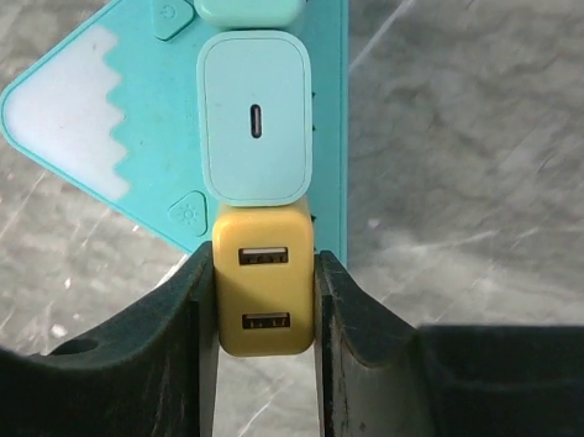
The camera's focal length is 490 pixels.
(1) Depth estimate for the yellow plug, please. Give it in centimetres. Round it. Use a full sentence.
Solution: The depth of the yellow plug is 13cm.
(2) How long is the yellow plug at its longest point in centimetres? Round it. Use a full sentence.
Solution: The longest visible dimension of the yellow plug is 4cm.
